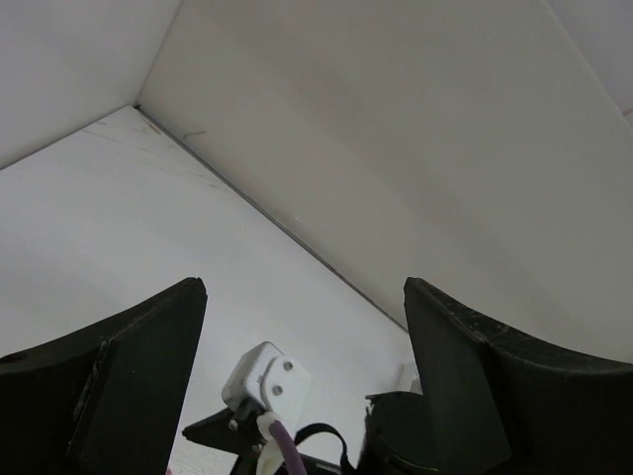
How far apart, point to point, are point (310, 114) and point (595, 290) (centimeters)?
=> 66.3 cm
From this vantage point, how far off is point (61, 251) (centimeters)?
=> 46.3 cm
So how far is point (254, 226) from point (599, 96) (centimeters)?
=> 59.0 cm
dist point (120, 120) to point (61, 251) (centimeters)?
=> 28.5 cm
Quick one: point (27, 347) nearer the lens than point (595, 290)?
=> Yes
